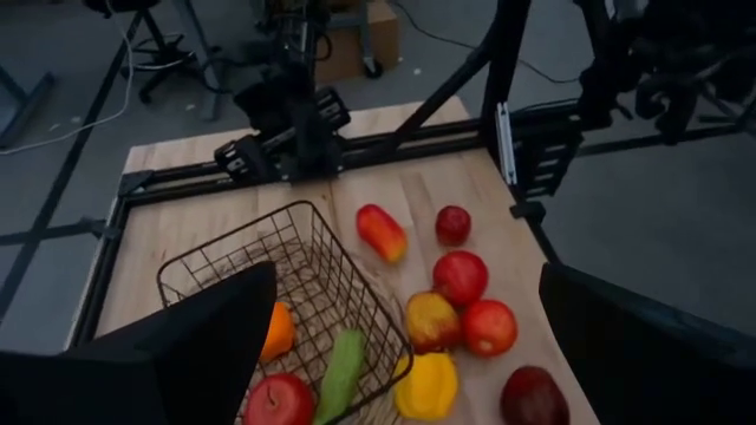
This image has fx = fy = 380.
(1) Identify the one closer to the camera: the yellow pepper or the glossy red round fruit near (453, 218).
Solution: The yellow pepper
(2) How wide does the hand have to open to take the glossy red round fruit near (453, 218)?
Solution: 5.6 cm
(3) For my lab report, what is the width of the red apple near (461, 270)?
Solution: 7.8 cm
